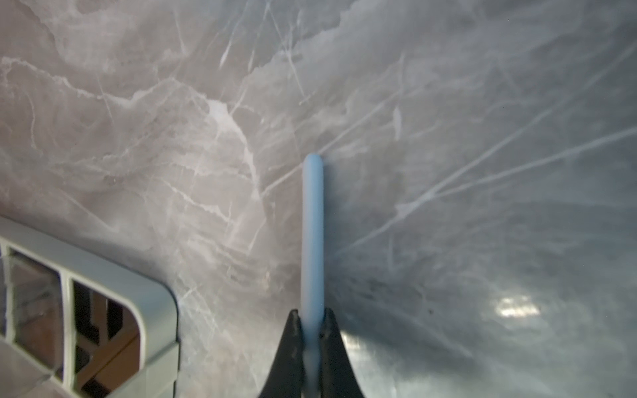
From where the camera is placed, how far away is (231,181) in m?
0.113

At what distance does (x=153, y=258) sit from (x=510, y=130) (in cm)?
18.2

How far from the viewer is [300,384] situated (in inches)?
2.47

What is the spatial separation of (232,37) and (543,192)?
0.449ft

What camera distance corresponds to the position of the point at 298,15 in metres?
0.095

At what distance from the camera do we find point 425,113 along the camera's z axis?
82 mm

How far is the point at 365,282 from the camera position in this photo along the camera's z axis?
0.308 feet

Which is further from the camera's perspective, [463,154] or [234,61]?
[234,61]

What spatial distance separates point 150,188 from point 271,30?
10.6 cm

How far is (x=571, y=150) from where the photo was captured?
6.9 centimetres

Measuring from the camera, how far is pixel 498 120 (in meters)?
0.075

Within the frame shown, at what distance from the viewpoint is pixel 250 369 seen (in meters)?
0.118

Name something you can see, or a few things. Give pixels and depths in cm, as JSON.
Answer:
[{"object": "slim white plastic toothbrush", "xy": [312, 224], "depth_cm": 8.5}]

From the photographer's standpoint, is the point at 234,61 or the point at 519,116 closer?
the point at 519,116

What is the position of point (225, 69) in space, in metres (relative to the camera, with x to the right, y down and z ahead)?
(-0.042, -0.057, 0.109)

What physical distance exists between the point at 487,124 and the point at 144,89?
0.167m

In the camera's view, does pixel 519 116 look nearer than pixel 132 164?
Yes

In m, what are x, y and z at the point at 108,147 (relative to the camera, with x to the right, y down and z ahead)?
(-0.129, -0.028, 0.142)
